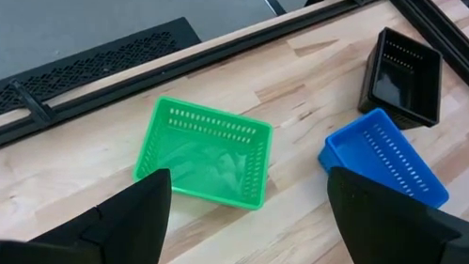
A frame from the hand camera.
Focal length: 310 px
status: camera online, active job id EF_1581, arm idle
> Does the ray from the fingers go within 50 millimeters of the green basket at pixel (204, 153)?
no
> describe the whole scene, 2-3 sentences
A light wood tabletop holds a green basket near the middle, with a blue and a black basket over to the right. A black rail runs along the far side of the table, with a grey area beyond it. Two dark gripper fingers reach in from the bottom of the frame.
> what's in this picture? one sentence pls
Three plastic baskets, one green, one blue and one black, sit on a light wooden surface with dark gripper fingers at the bottom edge.
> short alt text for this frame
Three colored baskets on a wooden tabletop
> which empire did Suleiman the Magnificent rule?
The Ottoman Empire
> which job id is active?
The active job id is EF_1581.
